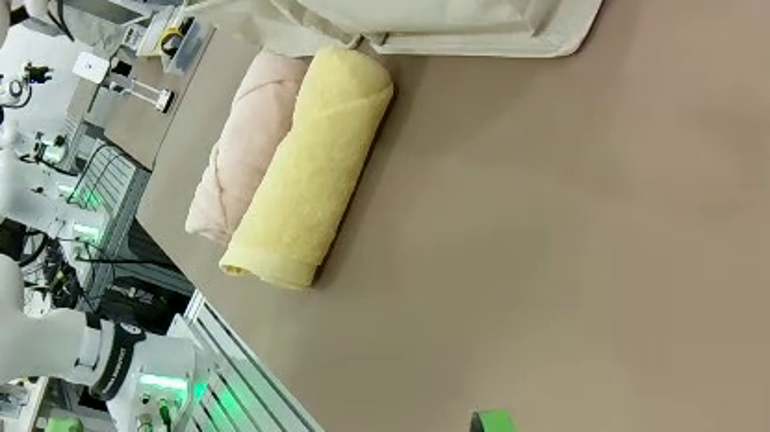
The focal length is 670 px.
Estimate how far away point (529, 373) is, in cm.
36.7
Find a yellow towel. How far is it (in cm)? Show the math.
Pixel: (305, 167)
Edges: (263, 281), (366, 55)
Size in pixels = √((366 − 263)² + (281 − 55)²) = 248 px
Real size ≈ 21.2 cm
Depth = focal length × real size ÷ size in pixels = 670 × 21.2 ÷ 248 = 57.3 cm
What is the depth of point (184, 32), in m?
2.13
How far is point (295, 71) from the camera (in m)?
0.69
